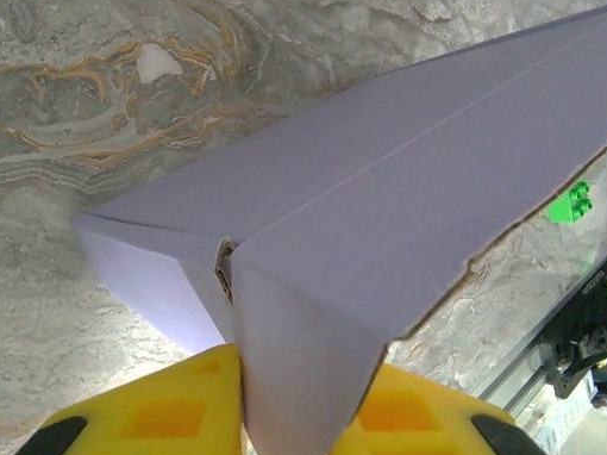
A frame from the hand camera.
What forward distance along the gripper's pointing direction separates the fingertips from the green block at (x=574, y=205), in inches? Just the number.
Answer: 11.4
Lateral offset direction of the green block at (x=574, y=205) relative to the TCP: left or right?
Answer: right
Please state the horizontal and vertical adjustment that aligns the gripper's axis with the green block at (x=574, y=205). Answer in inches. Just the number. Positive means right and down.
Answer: [10.2, 4.3]
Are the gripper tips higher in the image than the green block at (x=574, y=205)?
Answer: no
